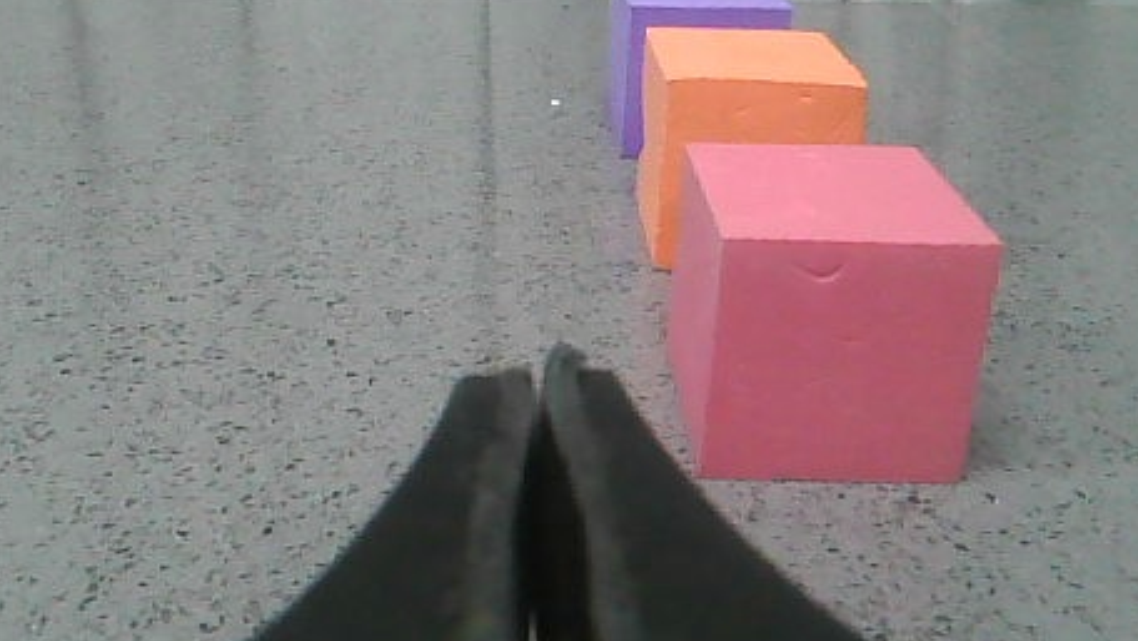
<question>Does the cube @ 834,285 fit in 4 centimeters of space side to side?</question>
<answer>nope</answer>
